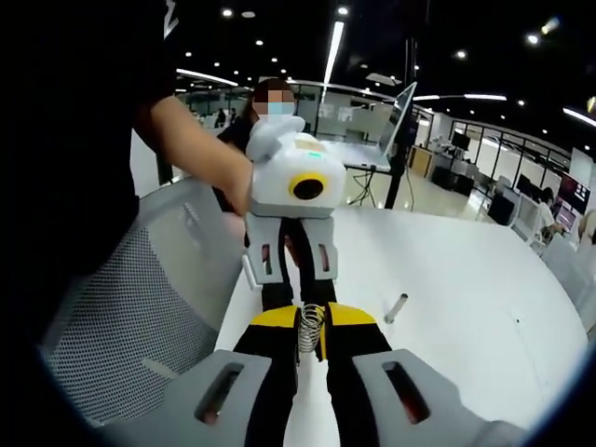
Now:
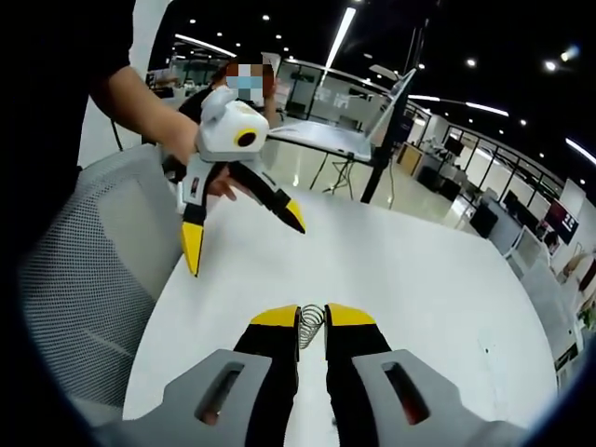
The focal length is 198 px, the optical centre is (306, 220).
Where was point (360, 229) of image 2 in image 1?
[390, 233]
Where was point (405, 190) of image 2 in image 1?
[422, 192]
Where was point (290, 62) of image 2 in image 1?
[289, 83]
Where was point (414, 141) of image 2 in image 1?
[422, 142]
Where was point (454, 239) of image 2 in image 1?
[475, 231]
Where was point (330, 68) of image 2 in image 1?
[328, 83]
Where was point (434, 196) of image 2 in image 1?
[449, 194]
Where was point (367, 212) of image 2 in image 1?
[392, 218]
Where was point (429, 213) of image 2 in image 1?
[448, 211]
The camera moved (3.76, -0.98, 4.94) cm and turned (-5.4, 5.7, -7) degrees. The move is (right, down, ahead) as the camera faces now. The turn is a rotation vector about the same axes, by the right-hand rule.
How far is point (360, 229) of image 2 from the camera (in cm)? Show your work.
Same point in image 1: (390, 233)
Lens distortion: small
With the camera's turn undone = (390, 233) rotated by (5.4, -5.7, 7) degrees = (366, 223)
Parallax in x = 366 - 360 = 6 px, too small to triangulate
Depth: about 45.2 cm
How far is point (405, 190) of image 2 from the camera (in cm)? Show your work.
Same point in image 1: (422, 192)
Lens distortion: too large to triangulate
Depth: about 359.9 cm
